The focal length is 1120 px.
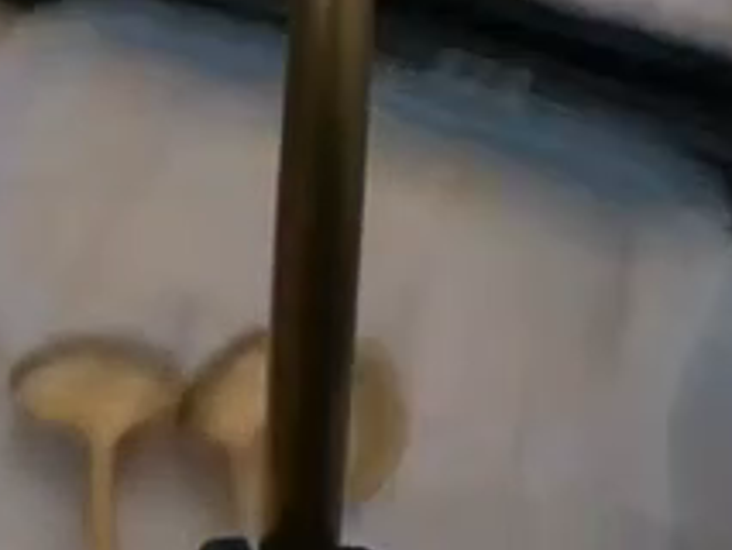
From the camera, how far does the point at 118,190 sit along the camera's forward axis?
29.7 centimetres

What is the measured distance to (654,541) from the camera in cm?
26.1

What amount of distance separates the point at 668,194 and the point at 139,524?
20.0 cm

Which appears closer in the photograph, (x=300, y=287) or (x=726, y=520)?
(x=300, y=287)

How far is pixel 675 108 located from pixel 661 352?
4.06 inches

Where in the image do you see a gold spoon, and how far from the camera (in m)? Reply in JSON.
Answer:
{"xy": [311, 166], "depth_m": 0.085}

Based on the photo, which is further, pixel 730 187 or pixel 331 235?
pixel 730 187

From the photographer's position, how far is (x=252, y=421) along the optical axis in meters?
0.23

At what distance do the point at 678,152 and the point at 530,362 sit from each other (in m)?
0.10

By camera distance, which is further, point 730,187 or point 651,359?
point 730,187

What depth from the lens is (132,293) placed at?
273 mm

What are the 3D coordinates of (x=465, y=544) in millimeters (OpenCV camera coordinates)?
(22, 60, 246)

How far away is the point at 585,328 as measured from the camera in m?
0.30

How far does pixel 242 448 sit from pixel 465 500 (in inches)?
2.20

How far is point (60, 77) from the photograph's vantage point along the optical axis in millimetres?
323

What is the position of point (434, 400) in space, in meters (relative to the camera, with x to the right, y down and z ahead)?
(0.016, 0.031, 0.273)

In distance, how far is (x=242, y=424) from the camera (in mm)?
232

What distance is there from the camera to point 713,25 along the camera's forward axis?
0.43m
